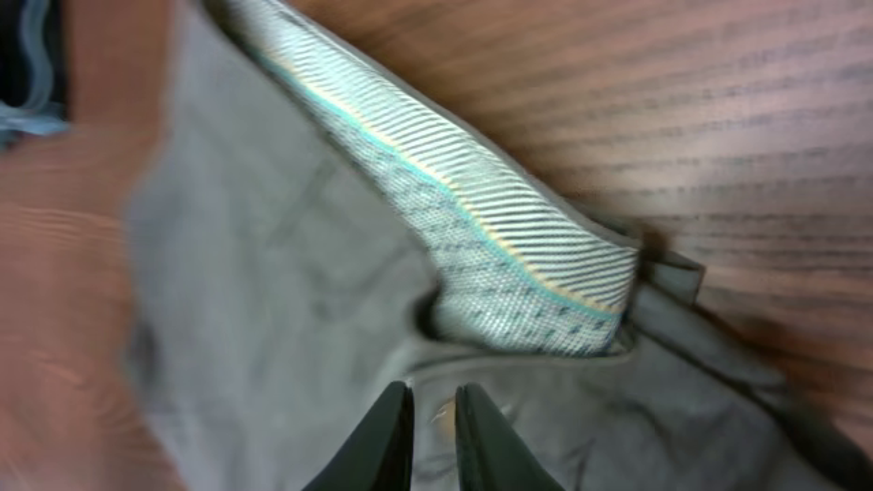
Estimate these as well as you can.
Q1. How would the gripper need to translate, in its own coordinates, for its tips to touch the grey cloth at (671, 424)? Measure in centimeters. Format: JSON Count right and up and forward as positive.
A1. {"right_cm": 7.2, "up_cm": -3.3, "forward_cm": 2.6}

